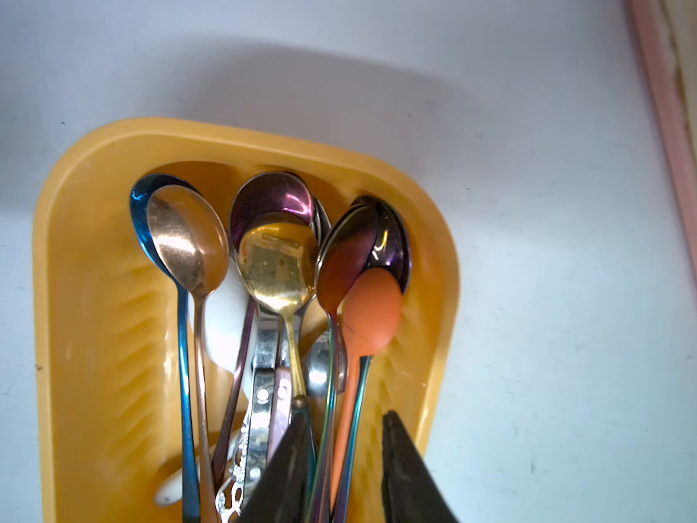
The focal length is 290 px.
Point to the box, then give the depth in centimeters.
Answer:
[59,272], 10.6 centimeters

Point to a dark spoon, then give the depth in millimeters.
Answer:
[389,235], 132 millimeters

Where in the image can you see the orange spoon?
(371, 312)

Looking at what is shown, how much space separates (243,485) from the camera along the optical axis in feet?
0.564

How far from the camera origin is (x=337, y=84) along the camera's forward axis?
0.157 m

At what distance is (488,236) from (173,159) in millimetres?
168

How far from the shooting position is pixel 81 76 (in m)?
0.151

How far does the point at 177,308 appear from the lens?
0.510 ft

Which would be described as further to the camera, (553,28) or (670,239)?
(670,239)

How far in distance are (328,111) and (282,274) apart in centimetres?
8.7

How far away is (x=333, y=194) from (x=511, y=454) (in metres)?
0.207

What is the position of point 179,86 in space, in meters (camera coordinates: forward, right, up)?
(0.154, -0.091, 0.087)

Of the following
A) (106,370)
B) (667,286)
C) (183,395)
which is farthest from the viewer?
(667,286)

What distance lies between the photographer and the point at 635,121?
16.7cm

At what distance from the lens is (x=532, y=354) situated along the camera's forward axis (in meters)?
0.193

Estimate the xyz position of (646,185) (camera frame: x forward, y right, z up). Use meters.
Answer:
(0.174, 0.172, 0.041)

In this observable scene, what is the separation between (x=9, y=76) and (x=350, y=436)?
0.838 feet

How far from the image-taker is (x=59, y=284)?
10.7 cm

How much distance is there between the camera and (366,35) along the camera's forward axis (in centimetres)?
15.3

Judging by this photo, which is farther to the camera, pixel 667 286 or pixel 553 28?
pixel 667 286
